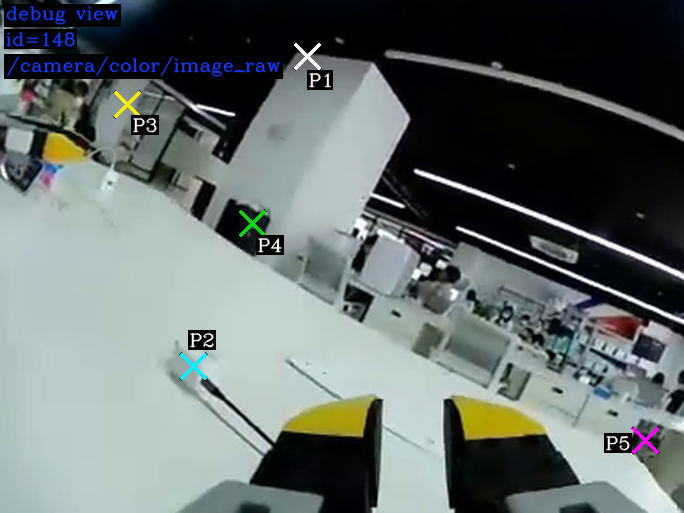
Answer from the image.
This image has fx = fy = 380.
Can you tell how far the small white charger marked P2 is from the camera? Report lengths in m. 0.36 m
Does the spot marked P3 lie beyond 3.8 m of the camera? Yep
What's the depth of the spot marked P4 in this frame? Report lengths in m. 3.11 m
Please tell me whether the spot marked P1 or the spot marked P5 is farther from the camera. The spot marked P1
